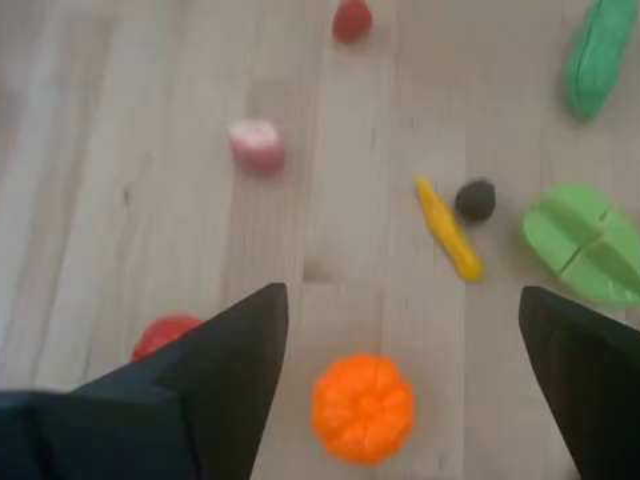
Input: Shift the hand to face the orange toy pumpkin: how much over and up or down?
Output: Just 1.3 cm to the left and 8.4 cm down.
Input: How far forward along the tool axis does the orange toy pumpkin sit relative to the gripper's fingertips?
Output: I'd say 6.9 cm.
